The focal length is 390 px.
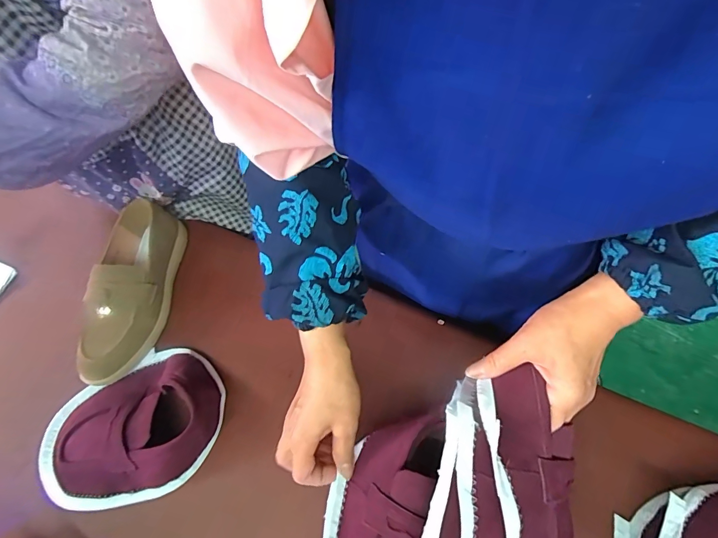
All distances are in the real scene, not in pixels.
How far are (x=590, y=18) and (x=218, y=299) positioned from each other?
587 millimetres

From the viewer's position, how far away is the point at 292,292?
1.166 ft

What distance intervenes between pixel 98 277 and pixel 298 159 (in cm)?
40.5

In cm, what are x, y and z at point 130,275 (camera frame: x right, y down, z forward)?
(-32.2, 1.0, 54.7)

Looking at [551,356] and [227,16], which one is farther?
[551,356]

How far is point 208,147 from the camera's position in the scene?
54.5cm

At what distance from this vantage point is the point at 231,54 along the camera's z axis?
7.24 inches

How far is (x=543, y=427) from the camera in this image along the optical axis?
0.324 m

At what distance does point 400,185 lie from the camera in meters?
0.278

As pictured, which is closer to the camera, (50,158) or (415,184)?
(415,184)

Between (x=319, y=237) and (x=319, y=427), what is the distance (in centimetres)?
18.3

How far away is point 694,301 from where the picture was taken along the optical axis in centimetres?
29.0

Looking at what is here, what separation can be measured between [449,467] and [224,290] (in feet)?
1.456

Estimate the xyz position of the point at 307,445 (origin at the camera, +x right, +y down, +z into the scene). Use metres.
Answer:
(-0.050, 0.172, 0.378)

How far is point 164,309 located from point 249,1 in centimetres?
49.4

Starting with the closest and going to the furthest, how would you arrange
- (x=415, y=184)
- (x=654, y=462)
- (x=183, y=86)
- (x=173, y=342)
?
(x=415, y=184), (x=654, y=462), (x=183, y=86), (x=173, y=342)

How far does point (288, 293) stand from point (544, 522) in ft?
0.921

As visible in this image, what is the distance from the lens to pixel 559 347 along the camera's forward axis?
329 mm

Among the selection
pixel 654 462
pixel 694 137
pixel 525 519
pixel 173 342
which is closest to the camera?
pixel 694 137

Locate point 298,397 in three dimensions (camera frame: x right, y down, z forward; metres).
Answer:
(-0.061, 0.130, 0.392)

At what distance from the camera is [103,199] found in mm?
610

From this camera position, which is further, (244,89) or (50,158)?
(50,158)

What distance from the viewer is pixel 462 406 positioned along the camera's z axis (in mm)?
339
